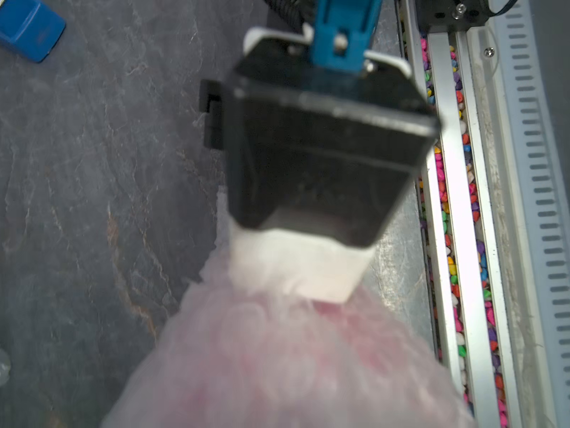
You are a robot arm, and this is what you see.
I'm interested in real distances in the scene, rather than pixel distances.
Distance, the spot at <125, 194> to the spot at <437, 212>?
about 30.4 centimetres

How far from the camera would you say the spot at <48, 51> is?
about 25.5 centimetres

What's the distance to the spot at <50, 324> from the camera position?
about 23.0 centimetres

